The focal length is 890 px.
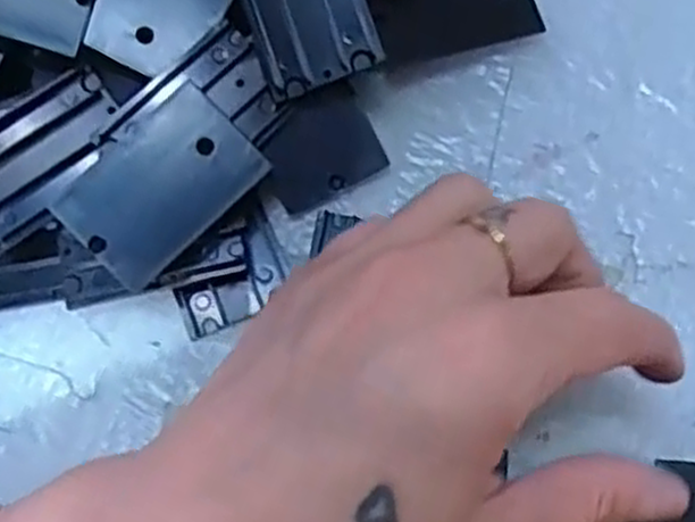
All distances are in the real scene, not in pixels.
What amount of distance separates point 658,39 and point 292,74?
0.411 ft

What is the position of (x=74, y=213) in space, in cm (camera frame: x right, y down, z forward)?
(-7.9, -1.4, 26.4)

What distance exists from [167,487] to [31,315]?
0.128m

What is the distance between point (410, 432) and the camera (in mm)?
168

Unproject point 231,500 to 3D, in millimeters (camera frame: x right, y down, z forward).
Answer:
(-22, 45, 170)

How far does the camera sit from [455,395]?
0.169 meters

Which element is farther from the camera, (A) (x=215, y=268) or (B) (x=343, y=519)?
(A) (x=215, y=268)

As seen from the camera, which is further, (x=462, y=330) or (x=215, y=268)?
(x=215, y=268)

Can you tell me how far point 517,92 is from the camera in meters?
0.294

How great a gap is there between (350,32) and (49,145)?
0.317ft

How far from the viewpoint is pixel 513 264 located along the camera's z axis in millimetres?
200

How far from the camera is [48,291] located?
0.927 ft

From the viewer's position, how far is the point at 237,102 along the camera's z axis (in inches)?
10.70

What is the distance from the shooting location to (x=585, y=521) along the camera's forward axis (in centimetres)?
19.9

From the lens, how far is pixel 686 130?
0.942 ft

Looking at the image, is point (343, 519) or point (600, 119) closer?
point (343, 519)

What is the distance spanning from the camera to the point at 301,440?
171 millimetres

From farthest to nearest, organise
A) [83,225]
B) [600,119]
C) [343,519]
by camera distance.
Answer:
[600,119], [83,225], [343,519]

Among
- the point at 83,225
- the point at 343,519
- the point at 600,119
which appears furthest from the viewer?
the point at 600,119

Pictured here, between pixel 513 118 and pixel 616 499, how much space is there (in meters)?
0.135

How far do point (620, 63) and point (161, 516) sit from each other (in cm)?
20.9

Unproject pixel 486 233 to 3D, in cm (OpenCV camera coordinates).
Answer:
(3.1, -0.6, 19.9)

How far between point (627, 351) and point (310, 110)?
13.0 centimetres
